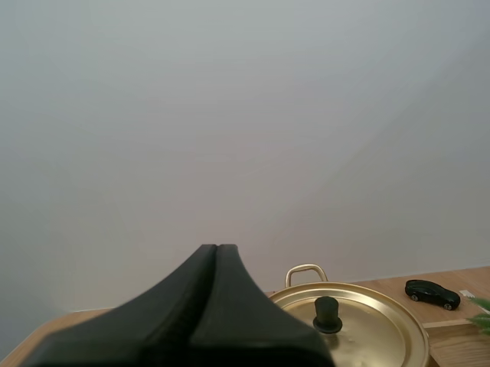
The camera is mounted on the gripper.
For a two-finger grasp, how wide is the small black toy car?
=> 2.7 centimetres
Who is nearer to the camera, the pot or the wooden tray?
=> The pot
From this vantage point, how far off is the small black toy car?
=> 42.3 centimetres
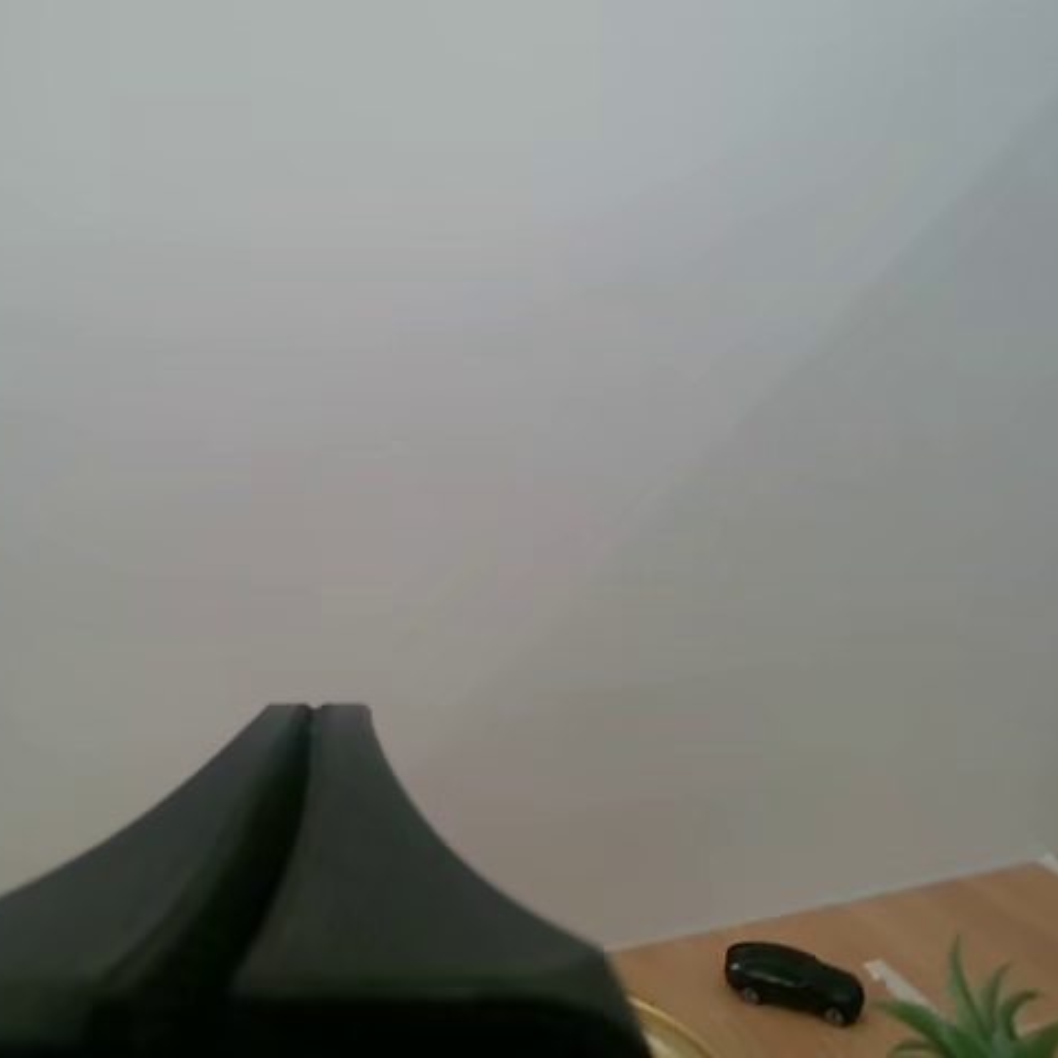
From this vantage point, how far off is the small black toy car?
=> 45.0 centimetres
